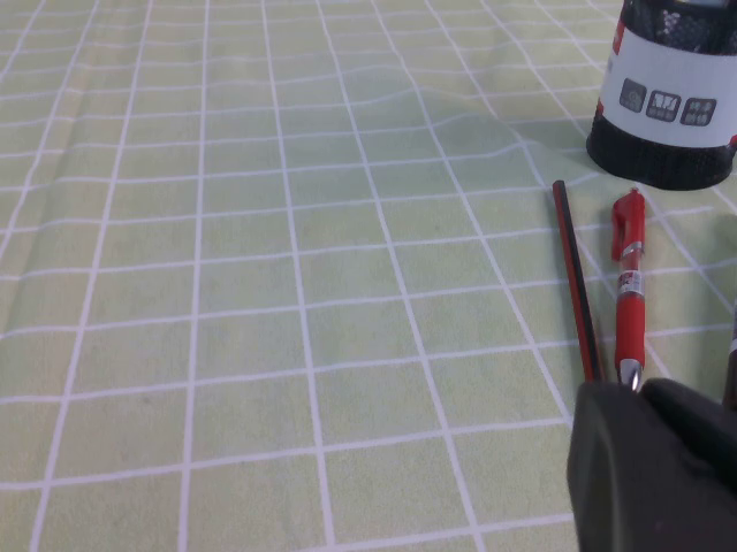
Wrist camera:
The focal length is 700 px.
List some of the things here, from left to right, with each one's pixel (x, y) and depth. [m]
red pen: [629, 211], 0.357 m
black and white jar: [666, 114], 0.366 m

